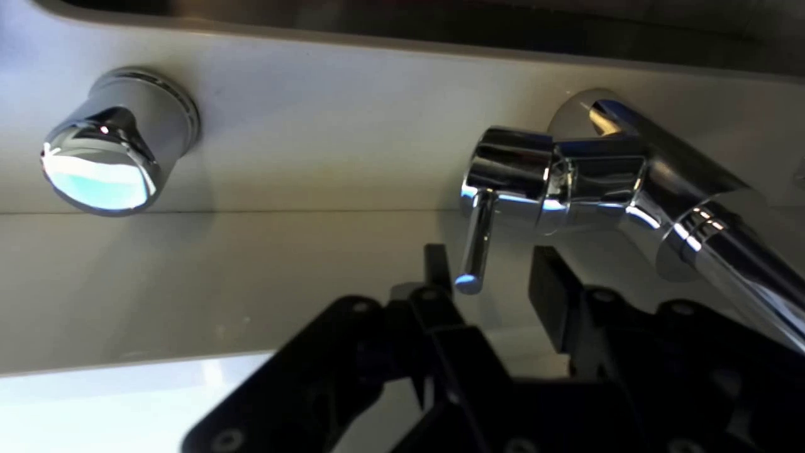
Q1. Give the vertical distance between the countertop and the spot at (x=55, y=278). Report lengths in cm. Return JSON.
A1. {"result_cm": 4.8}

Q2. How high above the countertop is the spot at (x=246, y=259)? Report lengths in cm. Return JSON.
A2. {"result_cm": 4.0}

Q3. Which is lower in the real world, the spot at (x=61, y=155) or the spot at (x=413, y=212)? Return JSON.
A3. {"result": "spot at (x=413, y=212)"}

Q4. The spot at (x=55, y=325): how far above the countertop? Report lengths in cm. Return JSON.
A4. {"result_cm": 7.6}

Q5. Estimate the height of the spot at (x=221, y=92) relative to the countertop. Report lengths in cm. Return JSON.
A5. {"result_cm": 0.0}

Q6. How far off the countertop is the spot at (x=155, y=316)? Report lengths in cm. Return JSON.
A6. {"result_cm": 7.5}

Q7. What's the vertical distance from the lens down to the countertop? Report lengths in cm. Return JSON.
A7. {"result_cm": 23.1}

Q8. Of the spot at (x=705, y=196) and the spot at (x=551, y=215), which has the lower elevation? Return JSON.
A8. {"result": "spot at (x=551, y=215)"}

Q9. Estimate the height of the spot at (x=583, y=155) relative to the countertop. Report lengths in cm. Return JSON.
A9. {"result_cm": 6.6}

